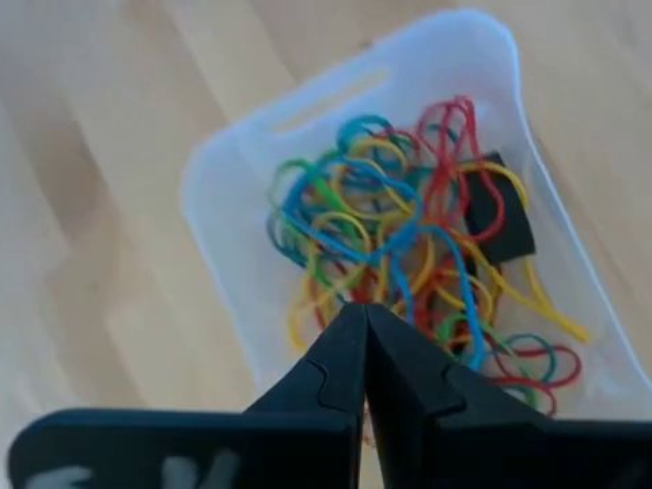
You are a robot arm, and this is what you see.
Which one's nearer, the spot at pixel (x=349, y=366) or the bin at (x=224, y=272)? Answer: The spot at pixel (x=349, y=366)
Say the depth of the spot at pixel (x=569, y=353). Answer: Approximately 8.7 in
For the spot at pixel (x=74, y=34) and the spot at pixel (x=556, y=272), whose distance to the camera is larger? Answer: The spot at pixel (x=74, y=34)
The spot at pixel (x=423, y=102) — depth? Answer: Approximately 9.3 in
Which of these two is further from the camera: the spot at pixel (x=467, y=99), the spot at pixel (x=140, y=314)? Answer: The spot at pixel (x=140, y=314)
